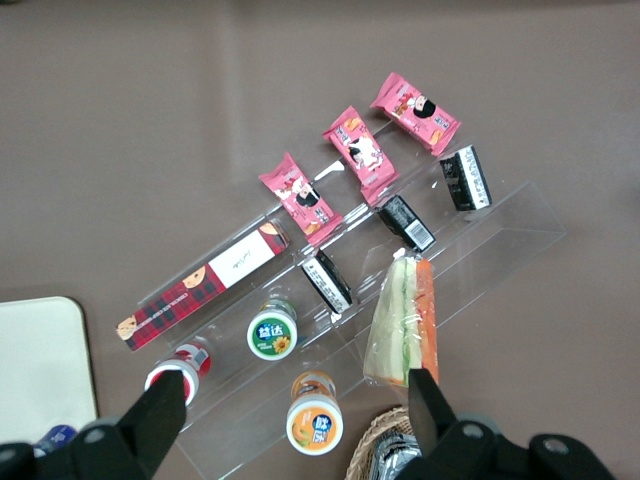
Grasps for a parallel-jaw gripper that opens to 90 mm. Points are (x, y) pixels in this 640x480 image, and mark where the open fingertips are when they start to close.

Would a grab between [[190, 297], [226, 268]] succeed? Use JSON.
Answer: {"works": false, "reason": "too_narrow"}

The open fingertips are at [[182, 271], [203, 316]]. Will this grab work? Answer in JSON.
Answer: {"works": true}

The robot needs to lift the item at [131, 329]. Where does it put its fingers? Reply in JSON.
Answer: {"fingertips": [[195, 264], [221, 302]]}

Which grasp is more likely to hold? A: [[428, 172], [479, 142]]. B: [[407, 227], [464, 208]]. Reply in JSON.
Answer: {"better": "A", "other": "finger_hits_object"}

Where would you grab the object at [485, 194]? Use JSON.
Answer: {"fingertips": [[435, 193], [492, 176]]}

